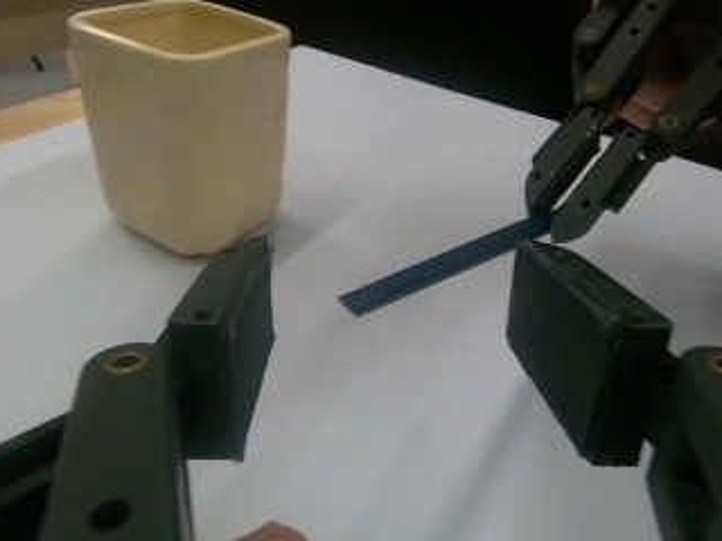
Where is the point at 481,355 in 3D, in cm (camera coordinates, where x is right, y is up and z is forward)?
(5.9, -4.1, 24.2)

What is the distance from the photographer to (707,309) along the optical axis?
293 millimetres

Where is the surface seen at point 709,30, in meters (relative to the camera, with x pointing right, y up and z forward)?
(0.117, 0.081, 0.168)

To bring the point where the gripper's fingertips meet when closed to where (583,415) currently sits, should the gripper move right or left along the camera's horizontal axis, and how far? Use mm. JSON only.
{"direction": "right", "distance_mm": 30}

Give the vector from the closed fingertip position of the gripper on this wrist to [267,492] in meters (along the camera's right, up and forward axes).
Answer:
(-0.040, -0.074, 0.063)

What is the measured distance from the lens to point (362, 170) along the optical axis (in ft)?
1.203

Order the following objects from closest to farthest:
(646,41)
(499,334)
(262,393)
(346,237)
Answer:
(646,41), (262,393), (499,334), (346,237)

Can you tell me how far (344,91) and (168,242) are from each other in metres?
0.291

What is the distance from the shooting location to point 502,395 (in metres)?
0.225

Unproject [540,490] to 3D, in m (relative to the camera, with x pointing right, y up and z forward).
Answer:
(0.069, -0.086, 0.192)

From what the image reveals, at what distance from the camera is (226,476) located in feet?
0.584

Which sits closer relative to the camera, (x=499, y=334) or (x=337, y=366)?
(x=337, y=366)

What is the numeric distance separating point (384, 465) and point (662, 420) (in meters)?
0.135

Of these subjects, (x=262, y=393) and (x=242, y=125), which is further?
(x=242, y=125)

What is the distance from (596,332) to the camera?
7.6 cm

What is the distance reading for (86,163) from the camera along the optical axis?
0.323m

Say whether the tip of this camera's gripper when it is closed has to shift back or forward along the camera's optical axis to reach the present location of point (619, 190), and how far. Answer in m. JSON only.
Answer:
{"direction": "forward", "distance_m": 0.050}

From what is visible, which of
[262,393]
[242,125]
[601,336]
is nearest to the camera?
[601,336]

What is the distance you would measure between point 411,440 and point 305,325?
0.075 m

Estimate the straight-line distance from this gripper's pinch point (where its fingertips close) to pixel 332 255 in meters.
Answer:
0.174

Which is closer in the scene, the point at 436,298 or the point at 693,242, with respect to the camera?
the point at 436,298

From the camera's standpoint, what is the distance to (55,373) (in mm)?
200

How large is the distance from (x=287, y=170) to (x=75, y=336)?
0.617 ft

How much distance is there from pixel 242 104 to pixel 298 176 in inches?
4.88

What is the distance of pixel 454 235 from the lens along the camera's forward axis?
0.318 meters

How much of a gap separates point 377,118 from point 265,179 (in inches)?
8.11

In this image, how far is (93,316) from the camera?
22.5cm
